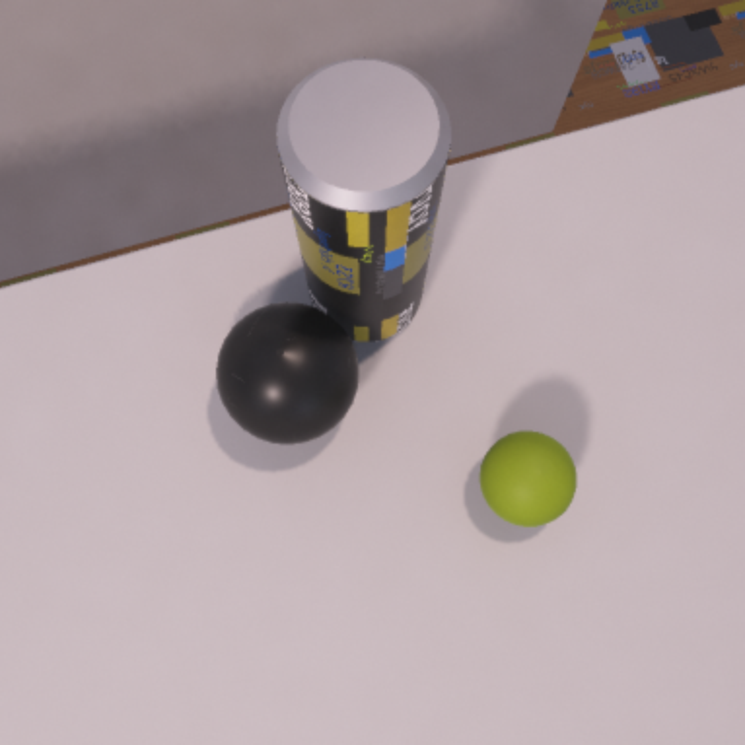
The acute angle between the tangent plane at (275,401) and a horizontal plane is 38°.
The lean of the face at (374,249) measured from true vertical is 0°.
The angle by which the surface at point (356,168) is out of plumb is 90°.
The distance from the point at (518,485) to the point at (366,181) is 137mm.
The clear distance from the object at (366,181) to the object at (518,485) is 67mm.
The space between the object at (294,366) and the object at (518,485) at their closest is 60mm.
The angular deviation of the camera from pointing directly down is 15°.
